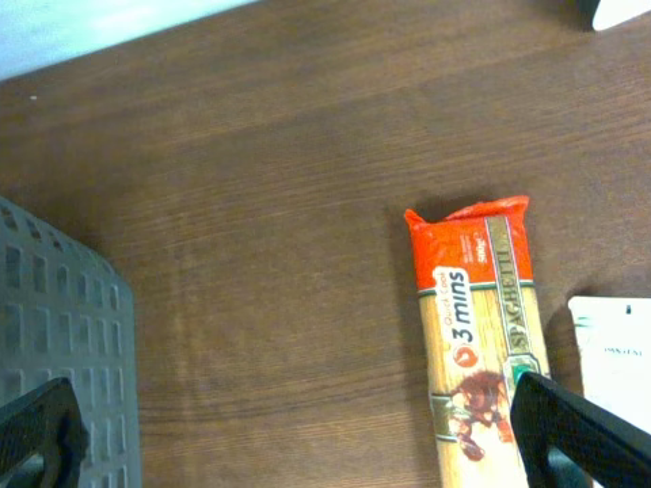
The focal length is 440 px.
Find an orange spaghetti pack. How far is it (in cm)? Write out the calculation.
Position in the image: (474, 265)
Endpoints: (427, 353), (543, 338)
Span in the image = sqrt((543 - 427)**2 + (353 - 338)**2) = 117 px
Physical span ~ 8.1 cm
Distance = focal length * physical span / span in the image = 440 * 8.1 / 117 = 30.5 cm
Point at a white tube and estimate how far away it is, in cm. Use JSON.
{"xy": [639, 332], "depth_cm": 29.3}
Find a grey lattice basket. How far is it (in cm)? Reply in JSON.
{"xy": [0, 305], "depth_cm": 23.2}
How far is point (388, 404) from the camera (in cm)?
34.8
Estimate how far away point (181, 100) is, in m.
0.462
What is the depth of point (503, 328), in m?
0.312
